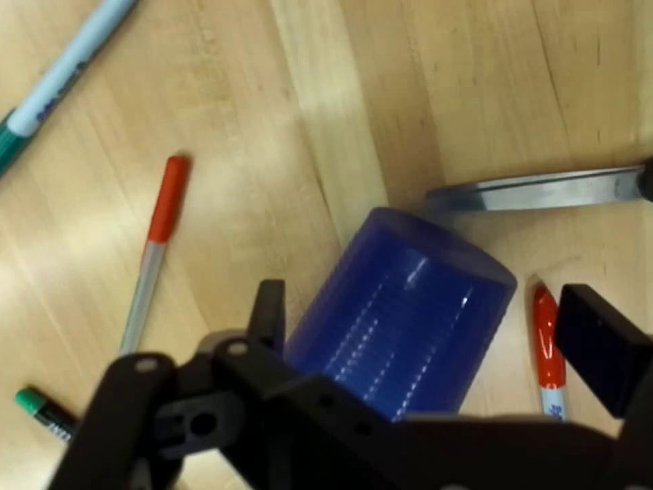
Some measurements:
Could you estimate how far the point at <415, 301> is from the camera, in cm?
16.4 centimeters.

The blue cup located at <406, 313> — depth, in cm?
16.4 centimeters.

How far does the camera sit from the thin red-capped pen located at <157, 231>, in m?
0.229 meters.

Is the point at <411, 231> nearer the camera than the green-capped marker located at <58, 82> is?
Yes.

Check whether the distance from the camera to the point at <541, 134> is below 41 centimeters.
Yes.

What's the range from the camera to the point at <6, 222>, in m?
0.246 meters.

